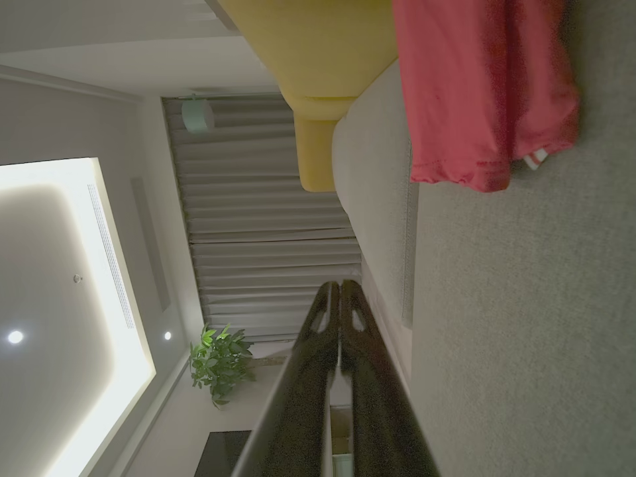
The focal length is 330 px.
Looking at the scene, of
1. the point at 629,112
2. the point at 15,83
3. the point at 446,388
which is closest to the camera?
the point at 629,112

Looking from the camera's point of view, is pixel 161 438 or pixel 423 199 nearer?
pixel 423 199

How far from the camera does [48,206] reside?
2498mm

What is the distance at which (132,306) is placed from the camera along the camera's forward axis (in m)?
3.20

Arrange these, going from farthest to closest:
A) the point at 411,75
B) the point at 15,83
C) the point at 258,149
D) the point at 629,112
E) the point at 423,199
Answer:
1. the point at 258,149
2. the point at 15,83
3. the point at 423,199
4. the point at 411,75
5. the point at 629,112

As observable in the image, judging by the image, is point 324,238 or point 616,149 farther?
point 324,238

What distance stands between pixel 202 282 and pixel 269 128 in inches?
76.14

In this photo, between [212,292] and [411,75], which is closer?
[411,75]

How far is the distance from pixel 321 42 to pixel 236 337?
10.385ft

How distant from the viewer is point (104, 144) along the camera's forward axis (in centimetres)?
292.8

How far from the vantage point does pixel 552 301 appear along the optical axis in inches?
5.83

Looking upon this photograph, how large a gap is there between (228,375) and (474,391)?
344.1cm

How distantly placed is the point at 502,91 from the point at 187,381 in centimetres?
410.3

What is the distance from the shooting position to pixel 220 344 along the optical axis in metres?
3.38

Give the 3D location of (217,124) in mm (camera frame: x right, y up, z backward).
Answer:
(-1010, 1144, -3467)

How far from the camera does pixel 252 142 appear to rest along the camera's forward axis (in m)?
3.50

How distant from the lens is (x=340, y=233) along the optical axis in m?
3.77

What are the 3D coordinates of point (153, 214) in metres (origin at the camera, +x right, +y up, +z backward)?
(-1.764, 0.246, -3.638)

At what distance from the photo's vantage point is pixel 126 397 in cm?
299.0

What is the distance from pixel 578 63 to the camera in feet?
0.44

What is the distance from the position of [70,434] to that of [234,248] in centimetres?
218.6

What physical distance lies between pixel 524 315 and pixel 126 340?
12.463ft

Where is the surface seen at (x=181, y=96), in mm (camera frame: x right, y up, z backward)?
(-1365, 1425, -3471)
